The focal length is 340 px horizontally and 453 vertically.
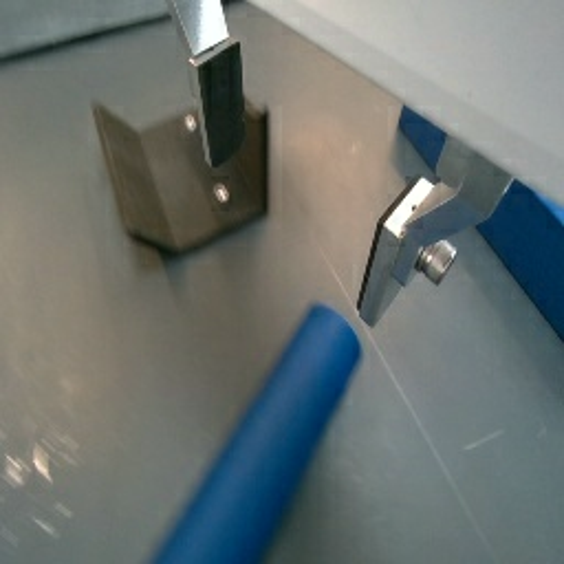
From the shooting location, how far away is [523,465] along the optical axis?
201 millimetres

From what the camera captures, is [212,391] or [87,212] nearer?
[212,391]

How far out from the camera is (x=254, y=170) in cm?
26.4

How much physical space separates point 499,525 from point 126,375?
8.99 inches

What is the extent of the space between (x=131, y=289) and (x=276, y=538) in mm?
159

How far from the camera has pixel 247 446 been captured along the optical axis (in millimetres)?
167

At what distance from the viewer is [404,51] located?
6.6 centimetres

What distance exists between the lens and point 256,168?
0.846 feet

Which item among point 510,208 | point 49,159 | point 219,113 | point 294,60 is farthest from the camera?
point 294,60

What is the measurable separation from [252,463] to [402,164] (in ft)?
0.802

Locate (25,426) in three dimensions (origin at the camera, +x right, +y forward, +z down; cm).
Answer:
(-15.1, 20.6, 6.5)

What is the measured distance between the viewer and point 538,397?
220 mm

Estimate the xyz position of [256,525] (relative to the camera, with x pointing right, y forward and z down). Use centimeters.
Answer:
(-0.9, 15.5, 8.3)

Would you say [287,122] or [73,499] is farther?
[287,122]

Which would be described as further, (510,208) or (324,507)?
(510,208)

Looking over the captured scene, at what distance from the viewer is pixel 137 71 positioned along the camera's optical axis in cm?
36.7

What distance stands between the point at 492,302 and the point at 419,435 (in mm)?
101

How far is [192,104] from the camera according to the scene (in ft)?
1.131

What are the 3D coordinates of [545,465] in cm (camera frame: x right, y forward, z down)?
(15.9, 20.2, 8.2)

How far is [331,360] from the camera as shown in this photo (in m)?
0.187

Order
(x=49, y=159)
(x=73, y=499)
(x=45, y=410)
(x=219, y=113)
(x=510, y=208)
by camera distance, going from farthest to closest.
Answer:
(x=49, y=159) > (x=510, y=208) > (x=45, y=410) > (x=73, y=499) > (x=219, y=113)

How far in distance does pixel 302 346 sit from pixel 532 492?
0.481 ft

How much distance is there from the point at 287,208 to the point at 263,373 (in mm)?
112
